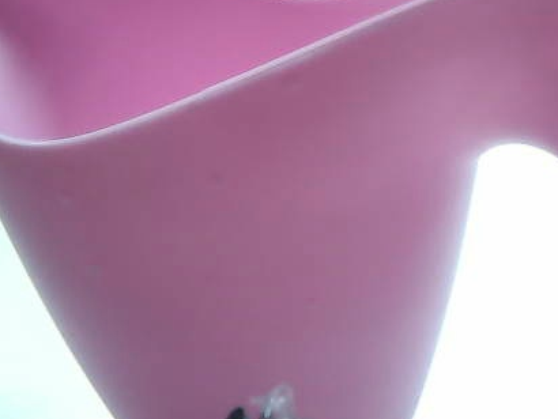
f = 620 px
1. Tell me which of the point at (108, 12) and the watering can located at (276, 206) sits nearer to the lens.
watering can located at (276, 206)
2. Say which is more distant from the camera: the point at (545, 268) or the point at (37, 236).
point at (545, 268)
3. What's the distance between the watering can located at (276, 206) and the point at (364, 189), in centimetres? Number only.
1.8
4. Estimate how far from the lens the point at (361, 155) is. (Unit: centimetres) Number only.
12.0
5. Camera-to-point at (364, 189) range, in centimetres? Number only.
12.6
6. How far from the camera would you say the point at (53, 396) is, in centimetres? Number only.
32.1
